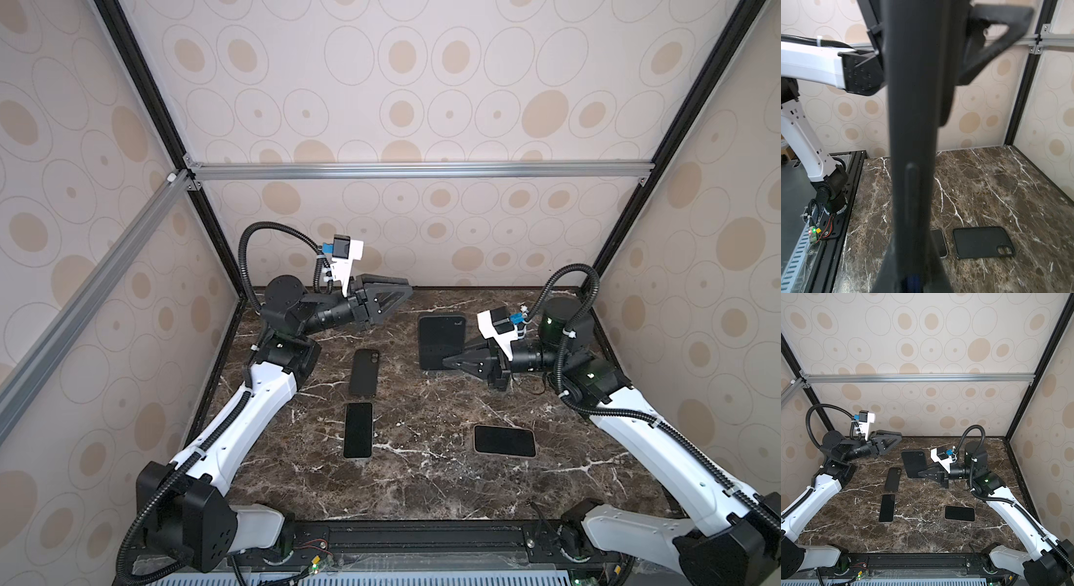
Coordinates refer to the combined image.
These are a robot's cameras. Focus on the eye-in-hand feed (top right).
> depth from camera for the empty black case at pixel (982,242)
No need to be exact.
0.43 metres
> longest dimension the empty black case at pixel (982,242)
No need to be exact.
0.15 metres
